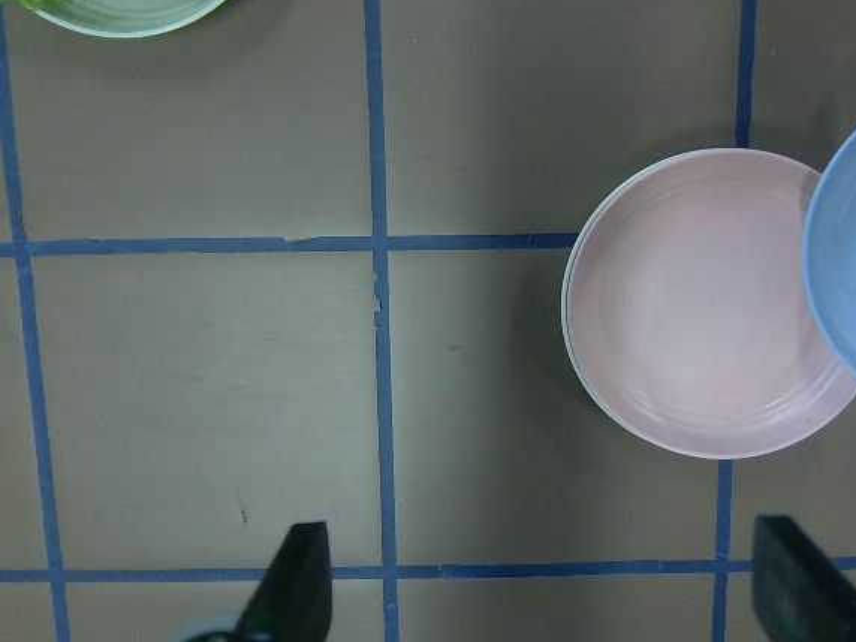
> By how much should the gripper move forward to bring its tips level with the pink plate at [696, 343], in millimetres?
roughly 315 mm
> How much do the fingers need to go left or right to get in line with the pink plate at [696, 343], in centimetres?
right: 13 cm
